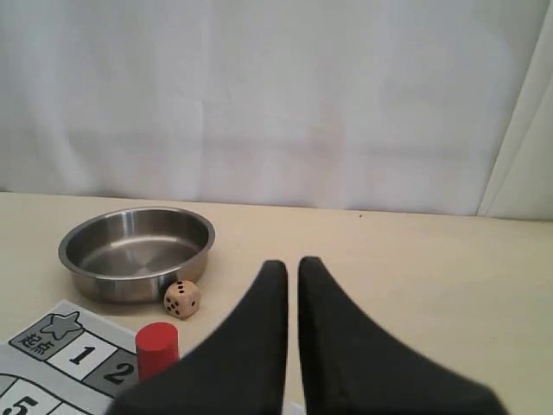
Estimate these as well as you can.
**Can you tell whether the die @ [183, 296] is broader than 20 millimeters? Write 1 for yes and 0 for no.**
1

